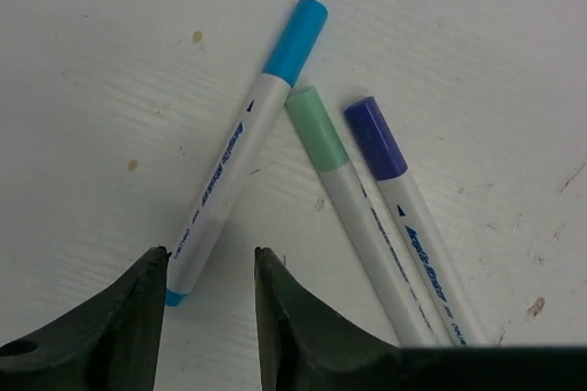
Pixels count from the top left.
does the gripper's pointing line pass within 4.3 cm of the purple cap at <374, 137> no
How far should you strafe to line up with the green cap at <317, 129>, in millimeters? 36 mm to the right
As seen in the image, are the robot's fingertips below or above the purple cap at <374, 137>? below
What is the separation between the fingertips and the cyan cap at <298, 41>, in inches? 3 in
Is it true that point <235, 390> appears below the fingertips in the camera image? yes
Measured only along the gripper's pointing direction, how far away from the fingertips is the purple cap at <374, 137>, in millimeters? 38 mm
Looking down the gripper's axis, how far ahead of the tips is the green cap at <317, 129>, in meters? 0.04 m
